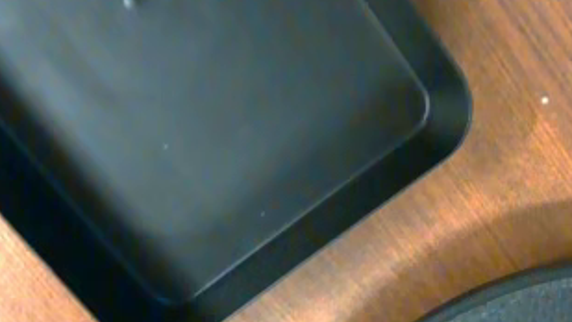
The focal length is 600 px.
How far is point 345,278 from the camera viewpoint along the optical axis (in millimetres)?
303

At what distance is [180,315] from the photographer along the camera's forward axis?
29.8cm

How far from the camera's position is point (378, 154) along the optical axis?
29.4 cm

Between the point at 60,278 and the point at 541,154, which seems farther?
the point at 541,154

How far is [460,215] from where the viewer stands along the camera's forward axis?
29.7 centimetres

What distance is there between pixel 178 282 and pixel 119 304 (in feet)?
0.099

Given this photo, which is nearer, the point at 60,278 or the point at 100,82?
the point at 60,278

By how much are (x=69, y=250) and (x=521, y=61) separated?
23.3cm

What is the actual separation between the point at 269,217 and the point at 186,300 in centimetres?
6.0

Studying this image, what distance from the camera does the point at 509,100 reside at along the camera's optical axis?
11.41 inches

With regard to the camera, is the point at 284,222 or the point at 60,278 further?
the point at 284,222

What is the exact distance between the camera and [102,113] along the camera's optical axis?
11.70 inches

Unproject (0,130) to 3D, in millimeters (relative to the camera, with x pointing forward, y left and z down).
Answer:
(298, 132, -13)

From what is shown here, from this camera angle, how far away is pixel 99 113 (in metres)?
0.297

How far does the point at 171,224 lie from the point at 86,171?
0.047 m

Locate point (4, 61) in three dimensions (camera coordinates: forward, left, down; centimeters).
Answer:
(29.6, 12.8, -4.4)

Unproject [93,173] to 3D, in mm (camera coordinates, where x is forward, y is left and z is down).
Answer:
(301, 91, 7)

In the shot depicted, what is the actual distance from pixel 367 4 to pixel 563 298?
180mm

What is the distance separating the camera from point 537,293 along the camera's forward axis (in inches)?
11.69

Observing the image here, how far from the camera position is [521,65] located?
0.287 metres

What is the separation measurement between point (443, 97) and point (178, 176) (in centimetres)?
13.2
